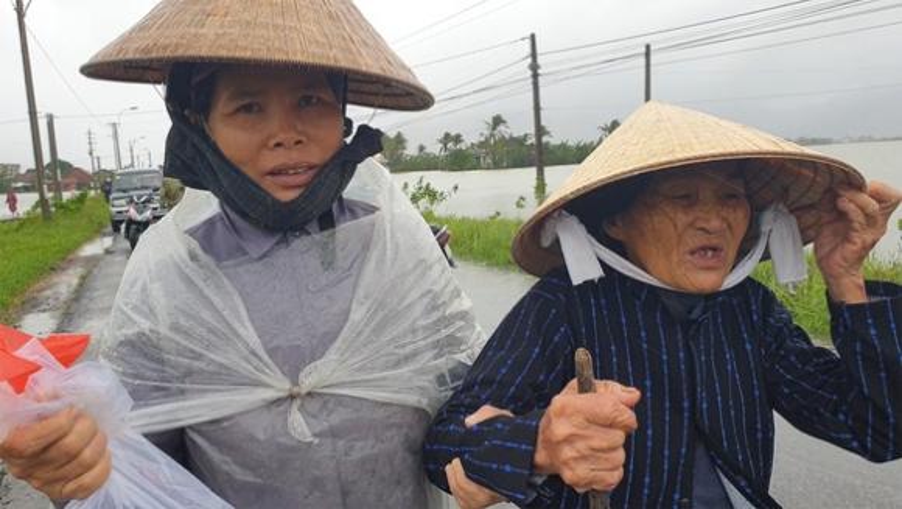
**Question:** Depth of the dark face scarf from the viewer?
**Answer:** Looks like 1.23 metres.

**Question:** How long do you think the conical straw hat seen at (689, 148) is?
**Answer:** About 0.40 metres, I think.

